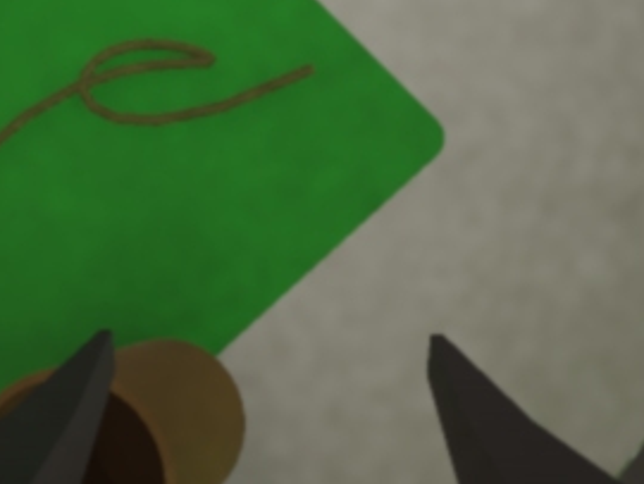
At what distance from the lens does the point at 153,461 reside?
299mm

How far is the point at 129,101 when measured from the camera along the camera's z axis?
0.310 meters

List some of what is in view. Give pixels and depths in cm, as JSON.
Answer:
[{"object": "mug", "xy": [129, 461], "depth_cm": 30.0}]

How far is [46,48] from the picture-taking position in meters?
0.316

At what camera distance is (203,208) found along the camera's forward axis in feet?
1.000

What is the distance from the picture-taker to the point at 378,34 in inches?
11.80

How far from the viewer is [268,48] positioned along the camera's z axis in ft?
0.999

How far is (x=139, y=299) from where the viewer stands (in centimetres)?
30.6
